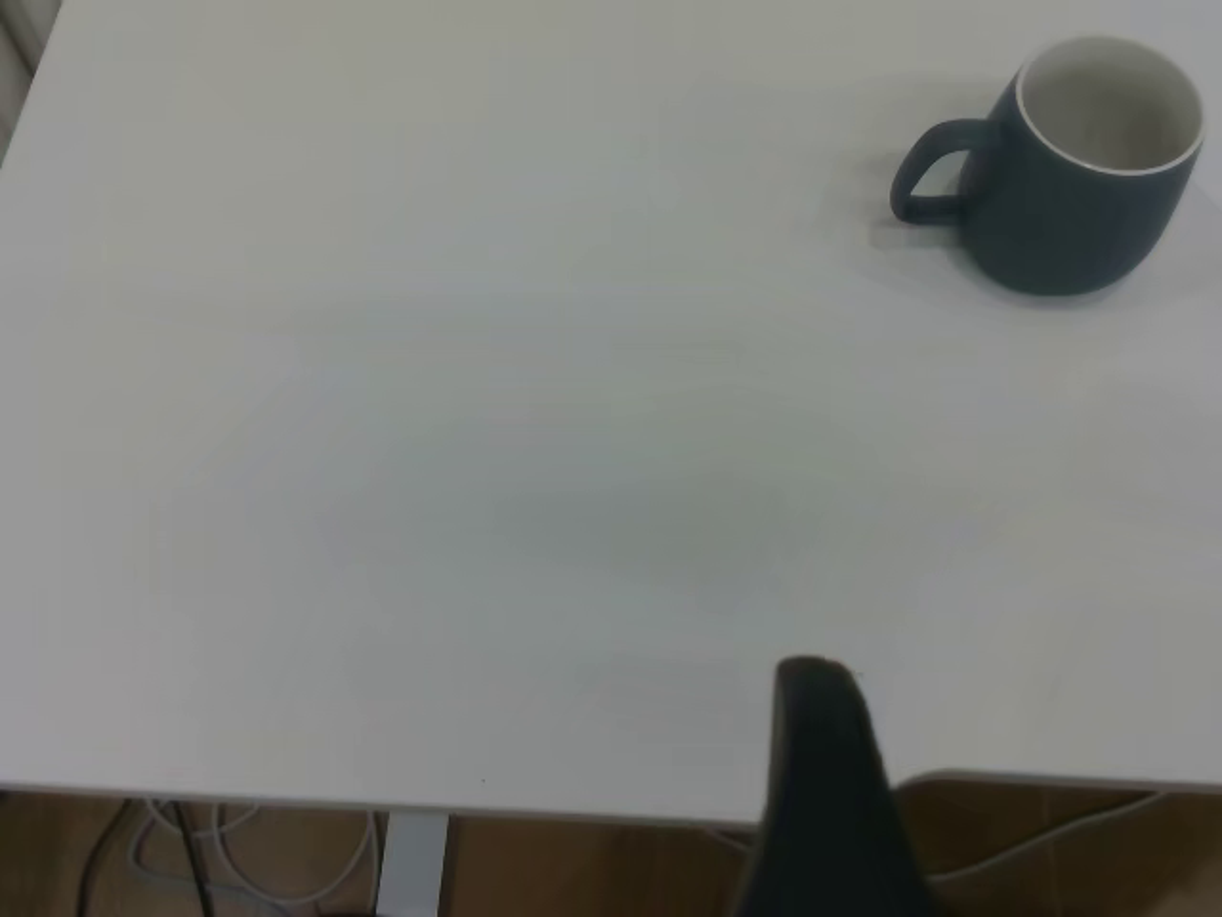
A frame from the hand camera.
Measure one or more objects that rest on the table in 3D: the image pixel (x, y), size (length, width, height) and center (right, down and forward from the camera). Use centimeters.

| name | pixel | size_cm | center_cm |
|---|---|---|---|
| dark green mug | [1085, 159] | [11.2, 7.7, 9.4] | [18.9, -12.9, 52.9] |

